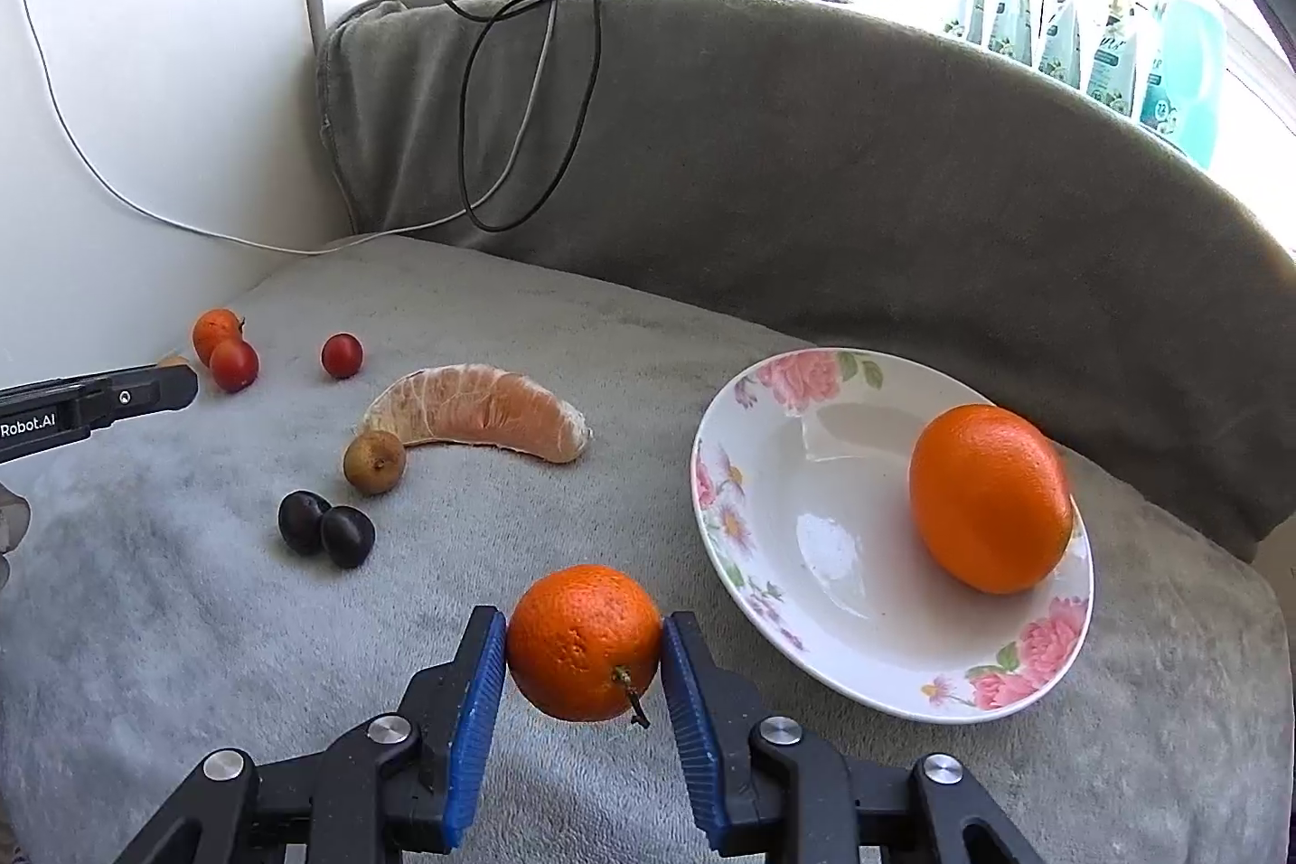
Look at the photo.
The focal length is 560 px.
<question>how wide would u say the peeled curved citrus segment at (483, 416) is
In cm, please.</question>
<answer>3.8 centimetres</answer>
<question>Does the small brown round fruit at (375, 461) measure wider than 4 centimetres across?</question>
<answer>No</answer>
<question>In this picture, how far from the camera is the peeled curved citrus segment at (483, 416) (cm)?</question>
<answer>25.0 centimetres</answer>
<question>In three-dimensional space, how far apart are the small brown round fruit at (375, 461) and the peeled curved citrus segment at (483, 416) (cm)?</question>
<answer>5.4 centimetres</answer>
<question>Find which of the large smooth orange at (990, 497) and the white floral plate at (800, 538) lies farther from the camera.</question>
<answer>The white floral plate</answer>
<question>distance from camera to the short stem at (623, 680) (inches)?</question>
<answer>4.3 inches</answer>
